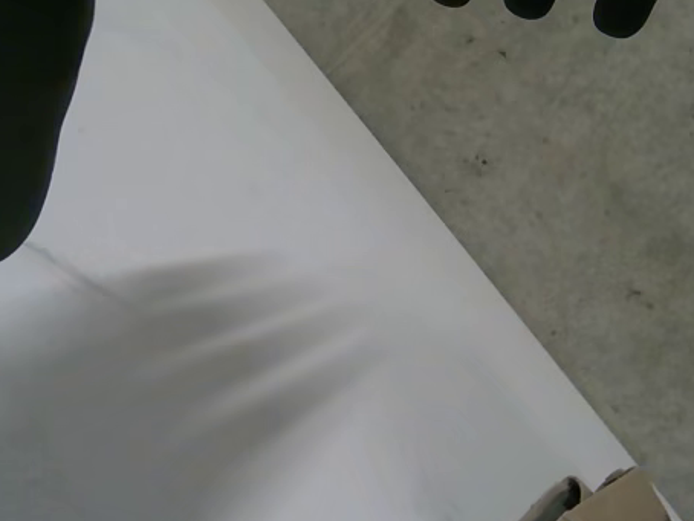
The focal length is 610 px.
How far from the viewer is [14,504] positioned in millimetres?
157

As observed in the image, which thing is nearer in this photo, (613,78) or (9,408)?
(9,408)

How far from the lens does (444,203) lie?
67.9 cm

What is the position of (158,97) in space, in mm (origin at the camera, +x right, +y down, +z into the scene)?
(-112, -97, 351)

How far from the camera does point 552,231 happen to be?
633 millimetres

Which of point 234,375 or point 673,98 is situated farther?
point 673,98

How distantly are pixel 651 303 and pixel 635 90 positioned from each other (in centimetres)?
21.1

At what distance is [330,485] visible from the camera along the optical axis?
0.824ft

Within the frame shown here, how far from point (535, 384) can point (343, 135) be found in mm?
297

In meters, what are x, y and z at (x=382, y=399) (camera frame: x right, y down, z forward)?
(0.019, 0.073, 0.325)

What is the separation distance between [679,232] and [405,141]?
0.298 metres

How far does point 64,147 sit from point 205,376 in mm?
119

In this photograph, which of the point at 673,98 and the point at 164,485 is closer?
the point at 164,485

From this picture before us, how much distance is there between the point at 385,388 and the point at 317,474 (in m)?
0.092

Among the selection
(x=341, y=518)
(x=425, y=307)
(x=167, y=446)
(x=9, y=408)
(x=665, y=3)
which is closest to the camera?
(x=9, y=408)

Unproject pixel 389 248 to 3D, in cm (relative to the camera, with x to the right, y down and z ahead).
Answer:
(3.3, -1.0, 48.2)

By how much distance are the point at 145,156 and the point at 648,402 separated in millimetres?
545

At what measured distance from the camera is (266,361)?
0.889 ft

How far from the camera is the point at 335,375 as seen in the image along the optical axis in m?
0.305

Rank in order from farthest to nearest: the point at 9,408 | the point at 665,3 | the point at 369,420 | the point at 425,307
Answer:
1. the point at 665,3
2. the point at 425,307
3. the point at 369,420
4. the point at 9,408

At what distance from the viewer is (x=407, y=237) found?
53.7cm

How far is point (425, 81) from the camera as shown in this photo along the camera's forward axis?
673mm

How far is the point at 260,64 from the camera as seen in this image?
21.34 inches
